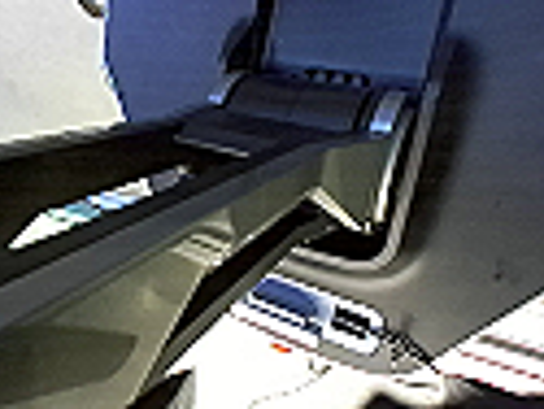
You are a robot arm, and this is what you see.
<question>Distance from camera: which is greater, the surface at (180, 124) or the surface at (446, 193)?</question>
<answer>surface at (446, 193)</answer>
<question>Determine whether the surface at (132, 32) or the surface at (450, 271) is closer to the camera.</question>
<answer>surface at (450, 271)</answer>
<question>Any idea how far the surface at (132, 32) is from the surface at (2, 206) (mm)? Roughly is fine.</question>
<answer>415</answer>
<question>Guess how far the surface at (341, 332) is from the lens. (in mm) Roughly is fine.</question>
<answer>454</answer>
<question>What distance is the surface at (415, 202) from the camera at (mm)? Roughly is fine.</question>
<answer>384</answer>
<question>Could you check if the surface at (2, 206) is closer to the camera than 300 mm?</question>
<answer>yes</answer>
